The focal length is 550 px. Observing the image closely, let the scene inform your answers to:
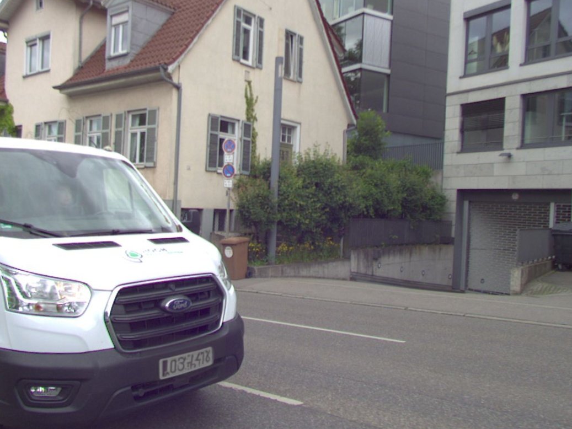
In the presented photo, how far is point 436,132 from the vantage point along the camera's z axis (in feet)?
121

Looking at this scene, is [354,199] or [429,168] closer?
[354,199]

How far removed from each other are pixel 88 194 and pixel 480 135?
2261cm

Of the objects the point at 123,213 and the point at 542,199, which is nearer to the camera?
the point at 123,213

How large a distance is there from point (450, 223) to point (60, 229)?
21474 millimetres

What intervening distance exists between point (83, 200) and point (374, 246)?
16021mm

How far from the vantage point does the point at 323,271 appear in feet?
55.0

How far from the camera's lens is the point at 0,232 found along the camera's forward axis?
164 inches

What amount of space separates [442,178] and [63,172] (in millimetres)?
21092

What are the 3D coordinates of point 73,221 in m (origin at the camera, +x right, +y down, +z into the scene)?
(-2.01, 0.07, 5.04)

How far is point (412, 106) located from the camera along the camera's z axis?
35534 millimetres

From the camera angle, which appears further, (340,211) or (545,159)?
(545,159)

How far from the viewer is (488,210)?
24.9 meters

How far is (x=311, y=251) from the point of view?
1742cm

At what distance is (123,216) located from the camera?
5580 mm

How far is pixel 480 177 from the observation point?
75.6 ft

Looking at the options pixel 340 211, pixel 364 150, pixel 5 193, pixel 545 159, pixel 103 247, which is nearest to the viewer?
pixel 103 247

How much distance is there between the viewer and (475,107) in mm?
23363

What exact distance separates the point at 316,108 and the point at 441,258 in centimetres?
796

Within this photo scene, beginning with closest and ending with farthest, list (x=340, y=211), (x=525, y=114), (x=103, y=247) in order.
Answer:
(x=103, y=247), (x=340, y=211), (x=525, y=114)

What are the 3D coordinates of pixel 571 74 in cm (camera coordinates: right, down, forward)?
(990, -478, 2022)

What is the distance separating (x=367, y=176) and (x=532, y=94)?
7115mm

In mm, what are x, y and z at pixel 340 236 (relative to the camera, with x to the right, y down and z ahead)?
(1738, 697, 18060)
